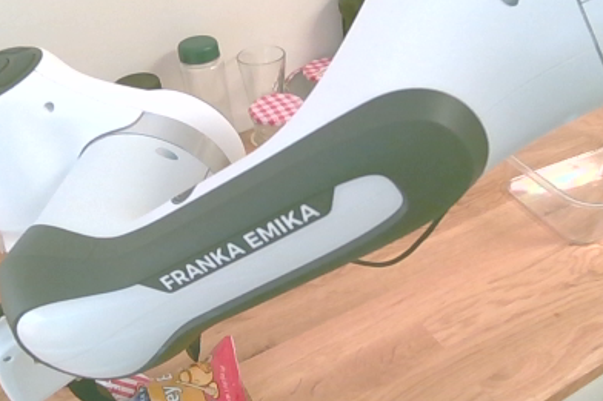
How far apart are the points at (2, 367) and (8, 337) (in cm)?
2.4
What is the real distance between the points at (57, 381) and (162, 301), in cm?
26.0
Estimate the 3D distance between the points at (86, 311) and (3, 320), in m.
0.20
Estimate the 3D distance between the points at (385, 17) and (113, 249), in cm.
15.3
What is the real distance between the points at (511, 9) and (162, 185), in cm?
19.4
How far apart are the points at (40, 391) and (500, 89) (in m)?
0.42
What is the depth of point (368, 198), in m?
0.24
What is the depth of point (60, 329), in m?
0.28
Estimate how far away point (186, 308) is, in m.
0.28
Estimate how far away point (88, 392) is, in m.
0.52
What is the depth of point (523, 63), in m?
0.22
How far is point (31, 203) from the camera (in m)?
0.36
